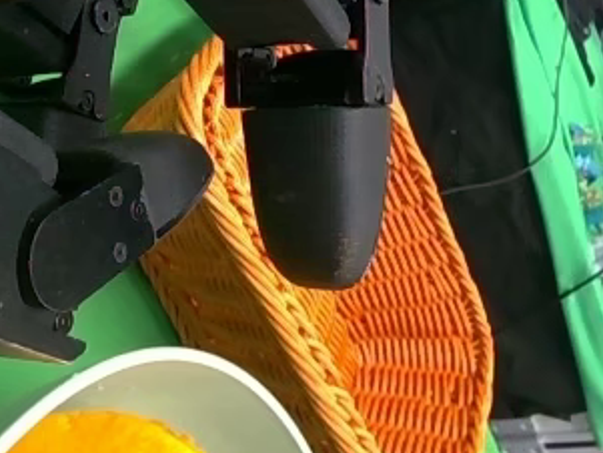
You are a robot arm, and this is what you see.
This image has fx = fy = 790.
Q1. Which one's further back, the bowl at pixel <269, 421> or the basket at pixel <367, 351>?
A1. The basket

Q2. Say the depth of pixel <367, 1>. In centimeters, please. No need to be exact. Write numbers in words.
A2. Fourteen centimetres

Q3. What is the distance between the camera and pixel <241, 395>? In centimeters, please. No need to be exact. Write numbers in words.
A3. Twenty-eight centimetres

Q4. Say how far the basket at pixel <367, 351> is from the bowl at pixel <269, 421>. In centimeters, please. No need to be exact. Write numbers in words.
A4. Twenty-four centimetres

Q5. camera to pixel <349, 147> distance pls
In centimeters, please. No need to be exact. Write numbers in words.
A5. Fourteen centimetres

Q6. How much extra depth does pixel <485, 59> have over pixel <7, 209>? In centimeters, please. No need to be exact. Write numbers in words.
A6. Seventy-four centimetres

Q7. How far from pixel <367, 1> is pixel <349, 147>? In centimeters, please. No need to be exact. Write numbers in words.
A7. Three centimetres

